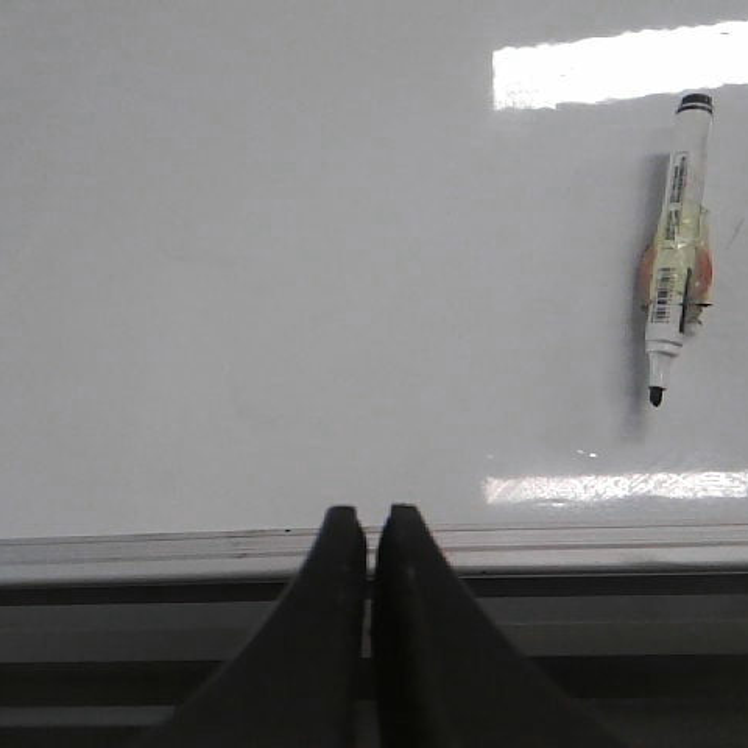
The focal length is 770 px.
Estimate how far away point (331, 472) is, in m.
0.330
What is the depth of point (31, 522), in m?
0.334
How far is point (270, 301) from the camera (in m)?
0.352
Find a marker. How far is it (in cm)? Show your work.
Location: (677, 271)
Edges: (647, 250), (708, 250)
Apparent span = 708 - 647 = 61 px
Physical span: about 2.5 cm
Distance from the camera = focal length * physical span / apparent span = 770 * 2.5 / 61 = 31.6 cm
